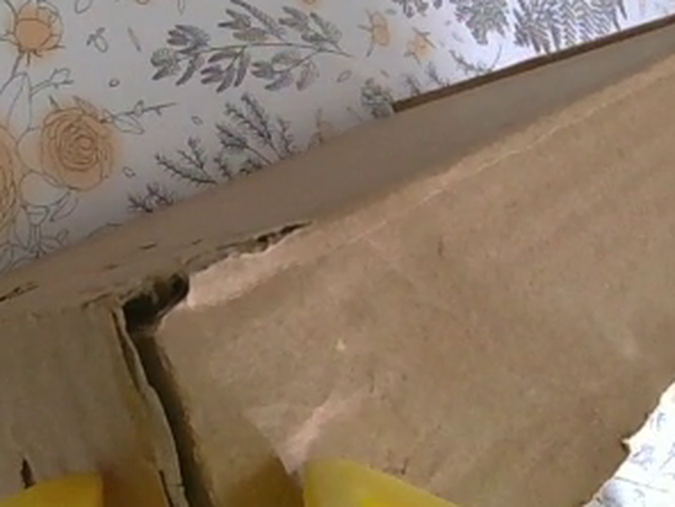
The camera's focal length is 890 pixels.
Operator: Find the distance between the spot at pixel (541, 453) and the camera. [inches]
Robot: 5.2 inches
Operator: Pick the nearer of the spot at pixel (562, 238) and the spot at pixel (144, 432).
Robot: the spot at pixel (144, 432)
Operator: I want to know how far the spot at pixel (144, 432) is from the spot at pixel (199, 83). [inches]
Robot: 9.4 inches
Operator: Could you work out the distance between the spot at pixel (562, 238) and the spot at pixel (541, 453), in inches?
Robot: 1.4 inches
